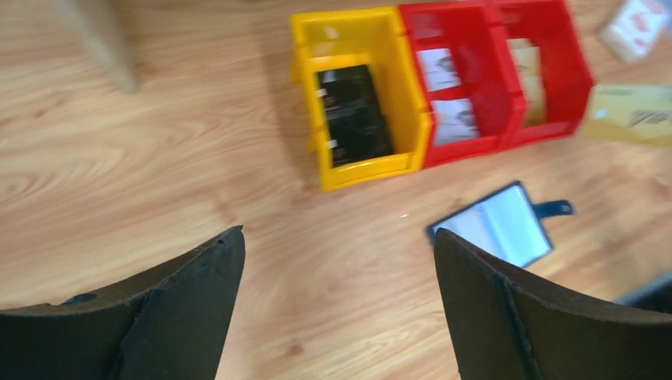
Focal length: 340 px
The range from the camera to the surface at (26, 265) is 12.8 inches.
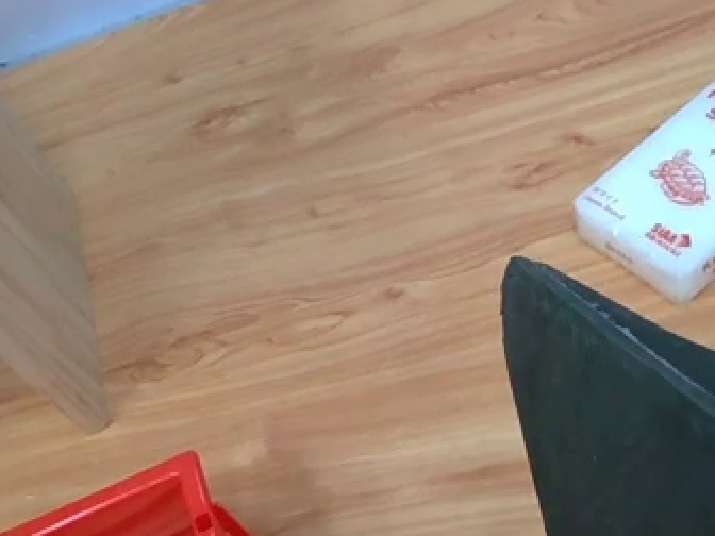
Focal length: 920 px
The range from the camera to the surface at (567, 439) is 5.0 inches.
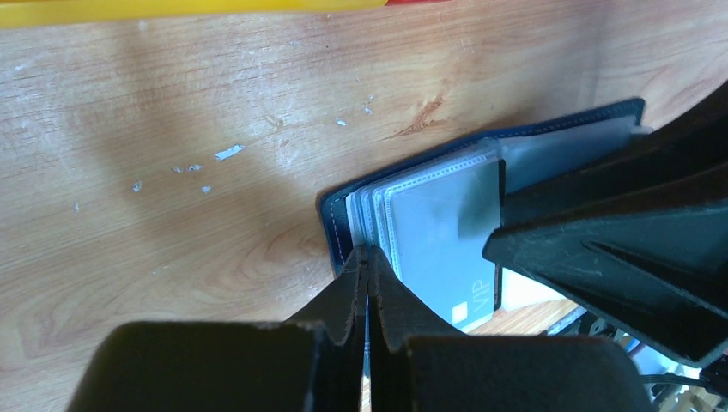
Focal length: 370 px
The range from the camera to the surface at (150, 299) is 4.6 inches.
